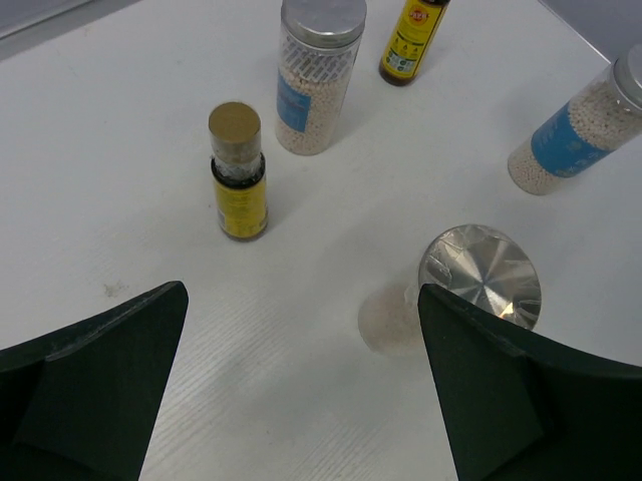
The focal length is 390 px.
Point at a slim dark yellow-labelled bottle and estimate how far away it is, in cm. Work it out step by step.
Pixel: (422, 15)
Opposite edges: (394, 31), (428, 45)
Size in pixels = sqrt((428 - 394)^2 + (45 - 31)^2) = 37 px
Physical size ≈ 3.6 cm
Depth = focal length * physical size / size in pixels = 390 * 3.6 / 37 = 37.9 cm
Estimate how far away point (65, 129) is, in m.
0.361
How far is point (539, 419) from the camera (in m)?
0.070
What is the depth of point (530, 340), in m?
0.090
